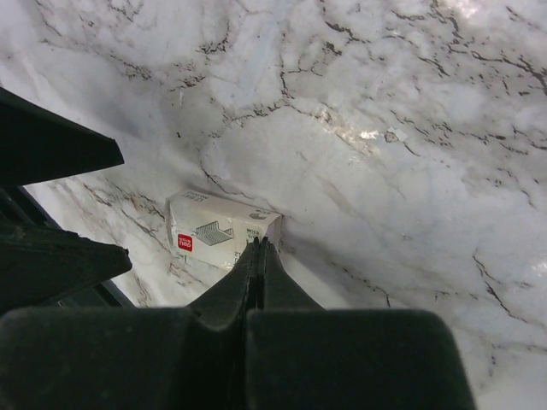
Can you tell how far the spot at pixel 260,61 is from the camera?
13.4cm
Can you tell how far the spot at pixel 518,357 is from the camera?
12.0cm
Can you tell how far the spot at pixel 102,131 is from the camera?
20.5cm
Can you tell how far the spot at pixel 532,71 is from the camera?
9.2cm
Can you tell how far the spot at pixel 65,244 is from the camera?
11.1cm
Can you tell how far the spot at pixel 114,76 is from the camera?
18.3cm
